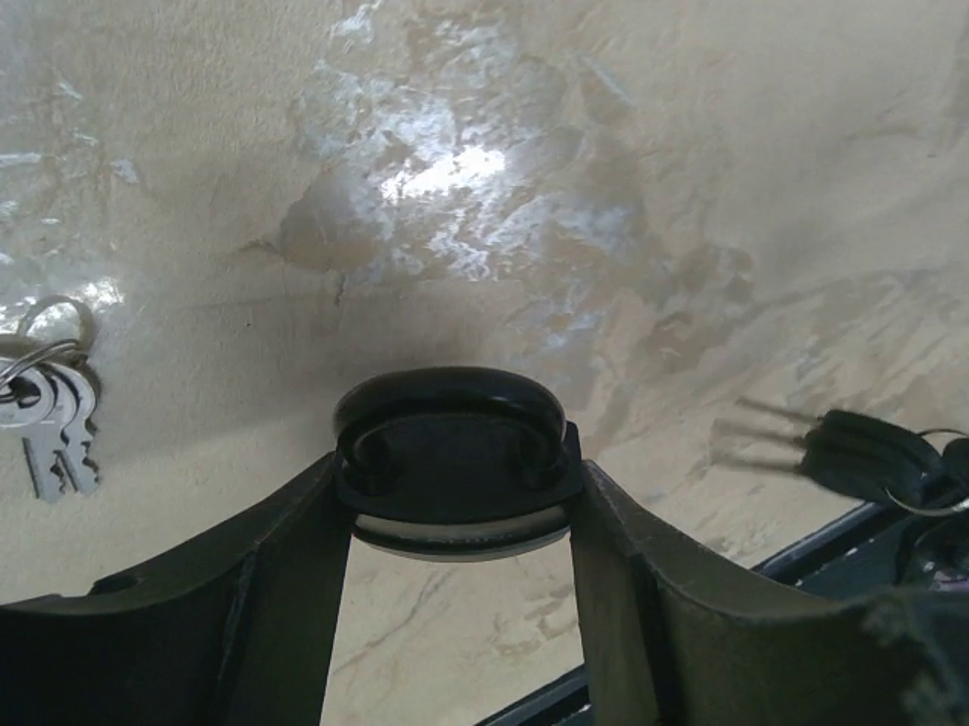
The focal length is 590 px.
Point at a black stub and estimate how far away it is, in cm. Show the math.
Pixel: (459, 457)
Edges: (338, 468), (580, 457)
Size in the image = √((580 − 338)² + (468 − 457)²) = 242 px
Physical size ≈ 5.3 cm
Depth = focal length × physical size / size in the image = 590 × 5.3 / 242 = 12.9 cm
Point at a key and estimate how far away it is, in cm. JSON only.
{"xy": [79, 434], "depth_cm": 14.1}
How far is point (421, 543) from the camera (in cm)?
12.6
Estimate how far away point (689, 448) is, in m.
0.25
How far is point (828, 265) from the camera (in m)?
0.22
